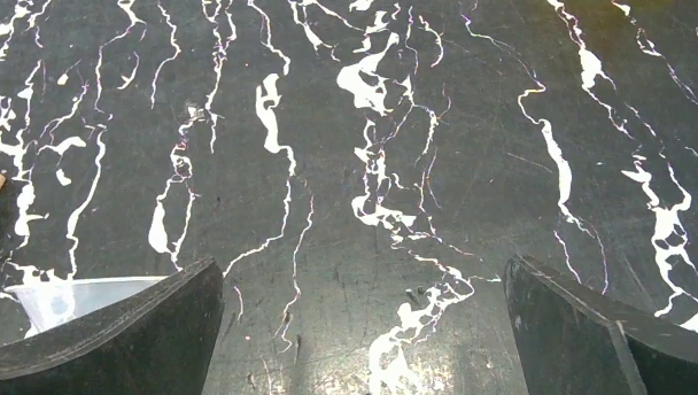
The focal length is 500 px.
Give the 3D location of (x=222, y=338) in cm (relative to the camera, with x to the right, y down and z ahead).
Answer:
(-5.5, 6.1, 21.7)

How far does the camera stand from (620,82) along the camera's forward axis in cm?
26.3

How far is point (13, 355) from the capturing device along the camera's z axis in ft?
0.264

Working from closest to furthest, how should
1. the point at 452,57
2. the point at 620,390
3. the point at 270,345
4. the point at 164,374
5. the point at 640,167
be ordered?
the point at 620,390 → the point at 164,374 → the point at 270,345 → the point at 640,167 → the point at 452,57

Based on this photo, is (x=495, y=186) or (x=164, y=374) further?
(x=495, y=186)

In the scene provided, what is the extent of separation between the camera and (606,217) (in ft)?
0.749

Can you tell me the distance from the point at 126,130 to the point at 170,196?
0.052 metres

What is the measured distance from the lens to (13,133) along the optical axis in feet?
0.911

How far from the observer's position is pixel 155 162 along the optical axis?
0.858 feet

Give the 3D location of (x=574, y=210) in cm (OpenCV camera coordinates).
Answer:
(10.7, 0.6, 23.1)

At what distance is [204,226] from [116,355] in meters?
0.157

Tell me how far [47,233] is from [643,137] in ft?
0.988

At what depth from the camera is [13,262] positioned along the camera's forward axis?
241 millimetres

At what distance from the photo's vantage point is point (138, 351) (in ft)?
0.317

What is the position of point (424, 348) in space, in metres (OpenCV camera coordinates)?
(0.032, 0.064, 0.208)

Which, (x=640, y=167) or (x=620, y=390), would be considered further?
(x=640, y=167)

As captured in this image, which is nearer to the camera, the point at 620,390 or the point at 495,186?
the point at 620,390

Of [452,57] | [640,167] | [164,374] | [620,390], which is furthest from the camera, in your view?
[452,57]

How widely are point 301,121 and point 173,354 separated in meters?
0.172

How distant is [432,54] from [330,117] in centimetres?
7.1

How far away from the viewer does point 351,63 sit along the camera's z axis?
0.283 meters

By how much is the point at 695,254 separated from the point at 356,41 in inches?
8.08

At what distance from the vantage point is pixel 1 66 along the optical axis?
302mm
